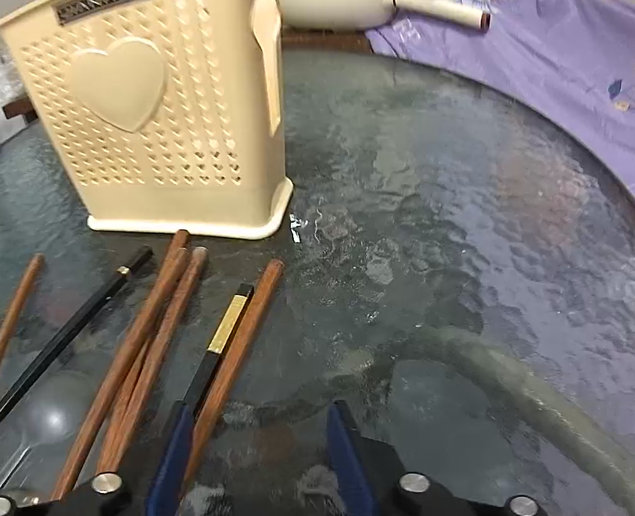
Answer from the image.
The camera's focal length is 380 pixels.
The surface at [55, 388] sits 14 cm from the camera.
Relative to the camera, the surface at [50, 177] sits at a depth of 30 cm.
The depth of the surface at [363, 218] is 23 cm.
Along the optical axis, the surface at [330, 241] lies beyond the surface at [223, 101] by 6 cm.
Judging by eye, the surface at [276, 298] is 18 cm from the camera.
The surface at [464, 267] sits 20 cm from the camera.
